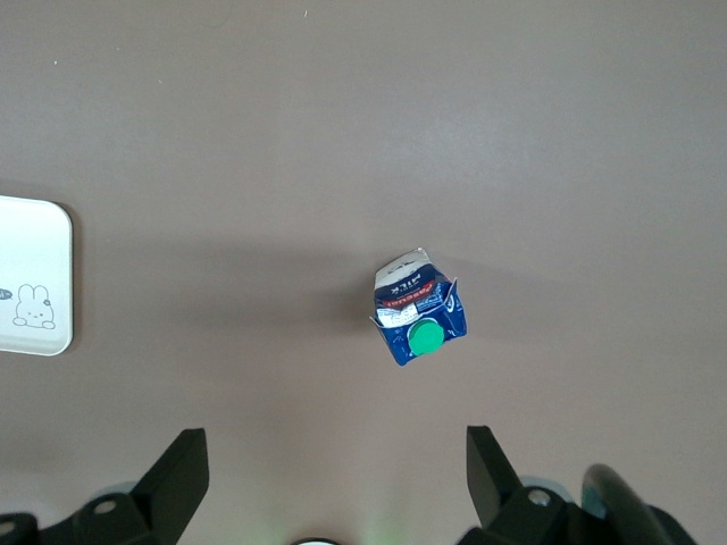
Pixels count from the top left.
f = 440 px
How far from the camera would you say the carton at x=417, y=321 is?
About 0.399 metres.
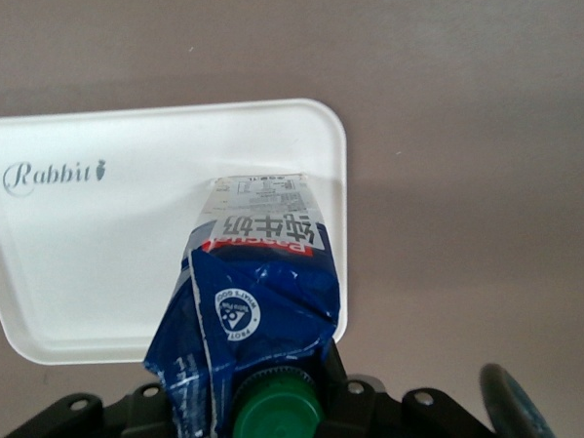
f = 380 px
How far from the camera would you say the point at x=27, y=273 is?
About 0.327 metres.
